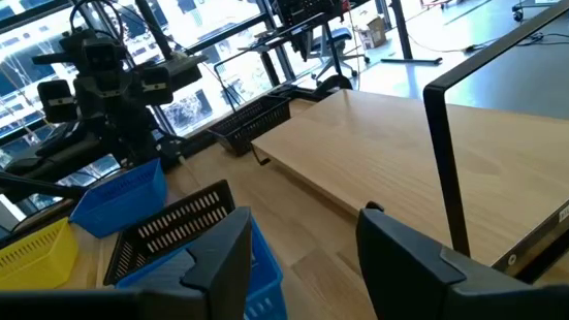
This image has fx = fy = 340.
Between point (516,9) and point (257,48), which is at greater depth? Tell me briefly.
Point (516,9) is further.
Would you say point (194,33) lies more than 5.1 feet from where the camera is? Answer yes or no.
Yes
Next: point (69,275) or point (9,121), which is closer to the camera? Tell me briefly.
That's point (69,275).
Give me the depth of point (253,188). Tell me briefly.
I'd say 1.6 feet.
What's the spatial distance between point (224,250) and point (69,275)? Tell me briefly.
The distance is about 1.8 feet.
